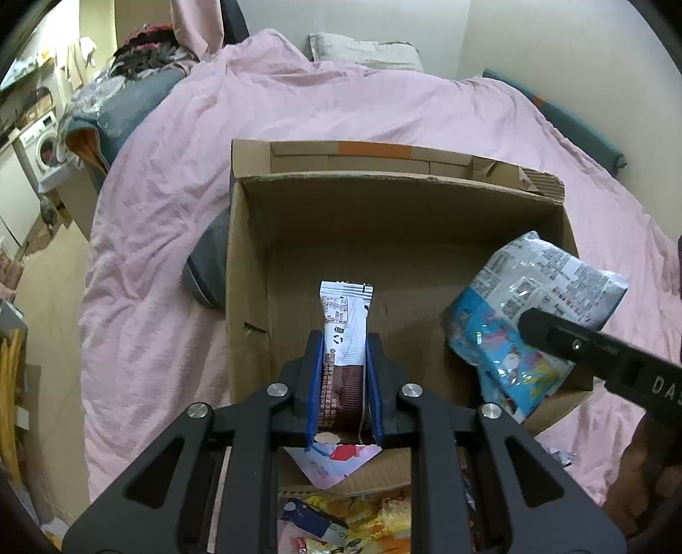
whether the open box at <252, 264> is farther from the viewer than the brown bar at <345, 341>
yes

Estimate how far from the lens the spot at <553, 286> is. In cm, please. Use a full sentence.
The distance from the camera to the spot at <553, 286> is 11.3cm.

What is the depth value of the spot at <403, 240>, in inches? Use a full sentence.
Relative to the camera, the spot at <403, 240> sits at a depth of 9.6in.

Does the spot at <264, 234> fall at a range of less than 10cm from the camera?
no

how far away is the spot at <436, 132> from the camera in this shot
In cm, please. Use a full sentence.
In this image, the depth of the spot at <436, 132> is roughly 51.8cm.

